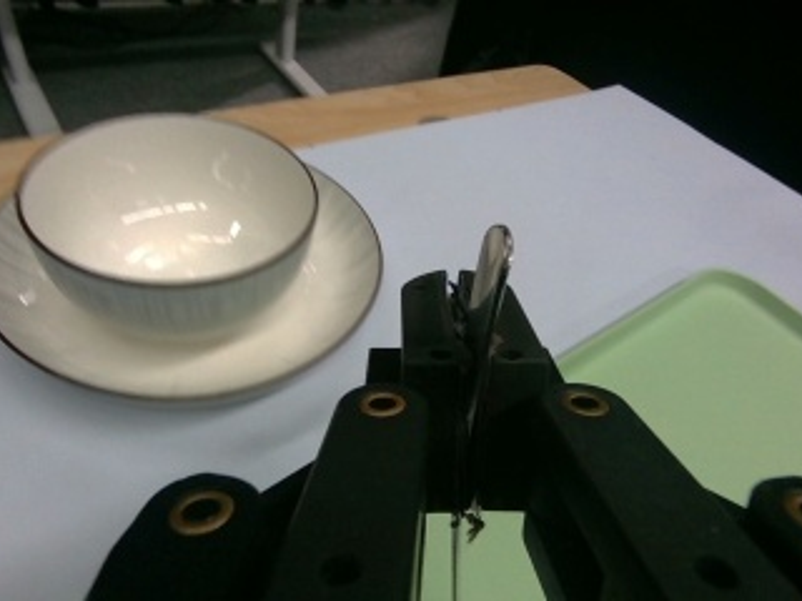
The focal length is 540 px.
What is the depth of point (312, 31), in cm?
202.0
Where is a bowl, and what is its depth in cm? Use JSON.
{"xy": [166, 199], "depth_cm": 25.6}
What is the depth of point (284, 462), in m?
0.223
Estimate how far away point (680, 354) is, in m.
0.316
